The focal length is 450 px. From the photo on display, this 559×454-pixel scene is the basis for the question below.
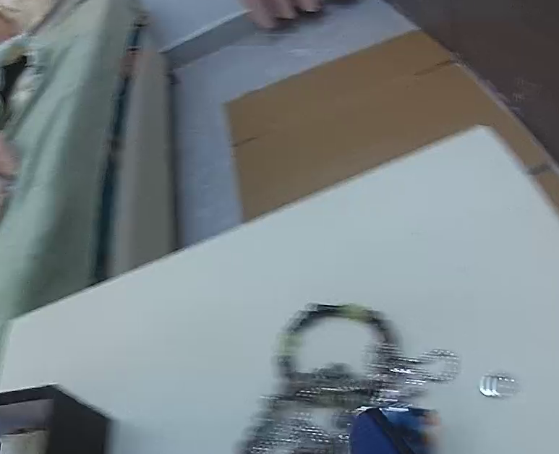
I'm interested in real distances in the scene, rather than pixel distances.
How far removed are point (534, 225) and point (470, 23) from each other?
2.893 ft

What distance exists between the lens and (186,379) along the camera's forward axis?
0.26 metres

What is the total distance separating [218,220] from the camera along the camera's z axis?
1.04 meters

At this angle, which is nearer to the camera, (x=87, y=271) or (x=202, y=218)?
(x=87, y=271)

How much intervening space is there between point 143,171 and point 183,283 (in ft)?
2.08

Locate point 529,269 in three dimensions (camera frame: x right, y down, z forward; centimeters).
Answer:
(14.4, 1.8, 22.3)

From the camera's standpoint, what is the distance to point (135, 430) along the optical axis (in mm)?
245

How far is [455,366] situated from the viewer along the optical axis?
8.20 inches

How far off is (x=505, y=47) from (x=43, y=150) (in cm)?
91.4

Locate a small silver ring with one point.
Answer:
(497, 385)

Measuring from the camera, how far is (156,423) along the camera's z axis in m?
0.24

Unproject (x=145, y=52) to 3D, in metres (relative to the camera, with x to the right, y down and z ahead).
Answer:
(-0.405, -0.583, 1.329)

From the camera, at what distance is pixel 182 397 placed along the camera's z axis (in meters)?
0.25

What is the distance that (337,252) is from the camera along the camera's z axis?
28.2cm

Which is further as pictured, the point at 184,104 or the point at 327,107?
the point at 184,104

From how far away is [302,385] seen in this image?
23.0 centimetres

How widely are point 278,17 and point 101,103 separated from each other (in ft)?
3.12

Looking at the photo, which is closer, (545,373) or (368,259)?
(545,373)
